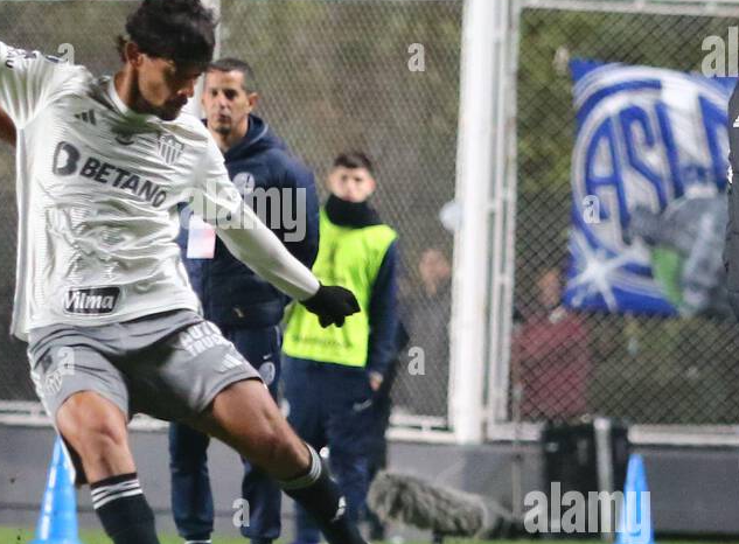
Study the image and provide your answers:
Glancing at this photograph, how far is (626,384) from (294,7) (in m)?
3.35

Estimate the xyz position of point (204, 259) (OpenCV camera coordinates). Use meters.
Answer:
(-0.77, -0.06, 11.98)

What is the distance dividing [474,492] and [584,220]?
191 centimetres

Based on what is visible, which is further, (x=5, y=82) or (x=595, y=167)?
(x=595, y=167)

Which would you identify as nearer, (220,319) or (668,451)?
(220,319)

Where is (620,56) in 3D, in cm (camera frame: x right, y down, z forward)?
(172, -148, 1777)

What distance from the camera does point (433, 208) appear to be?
56.6ft

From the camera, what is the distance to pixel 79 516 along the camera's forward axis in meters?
16.3

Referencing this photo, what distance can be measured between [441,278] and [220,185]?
8.57m

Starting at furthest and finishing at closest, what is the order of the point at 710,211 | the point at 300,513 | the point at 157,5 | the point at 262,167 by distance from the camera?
the point at 710,211, the point at 300,513, the point at 262,167, the point at 157,5

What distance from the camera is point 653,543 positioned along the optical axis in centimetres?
1669

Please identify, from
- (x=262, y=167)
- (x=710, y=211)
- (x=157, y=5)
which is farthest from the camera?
(x=710, y=211)

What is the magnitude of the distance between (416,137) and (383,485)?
4.32 meters

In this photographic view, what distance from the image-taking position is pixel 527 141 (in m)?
17.3

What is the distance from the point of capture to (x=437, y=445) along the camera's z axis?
54.4 feet

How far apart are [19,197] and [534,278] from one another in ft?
29.4

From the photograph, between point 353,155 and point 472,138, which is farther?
point 472,138

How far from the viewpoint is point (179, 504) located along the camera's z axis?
39.2 feet

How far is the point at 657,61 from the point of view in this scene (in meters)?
17.6

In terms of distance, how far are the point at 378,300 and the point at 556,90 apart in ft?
13.0

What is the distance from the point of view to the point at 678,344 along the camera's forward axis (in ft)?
57.1

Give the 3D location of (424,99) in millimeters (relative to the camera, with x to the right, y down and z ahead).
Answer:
(364, -1146, 17161)

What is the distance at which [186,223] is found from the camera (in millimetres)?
12151
